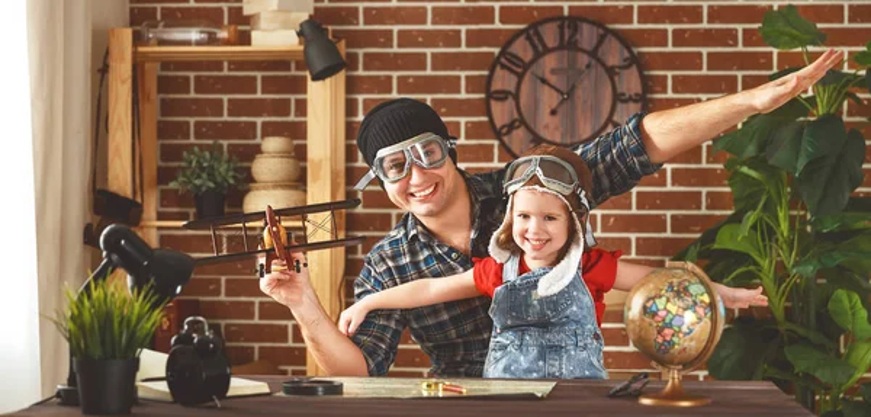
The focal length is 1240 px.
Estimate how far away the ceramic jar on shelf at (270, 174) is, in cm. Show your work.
Opposite edges: (275, 136), (275, 208)
True span ≈ 24.6 cm
Apparent span = 208 - 136 = 72 px
Depth = focal length × true span / apparent span = 1240 × 24.6 / 72 = 423.7 cm
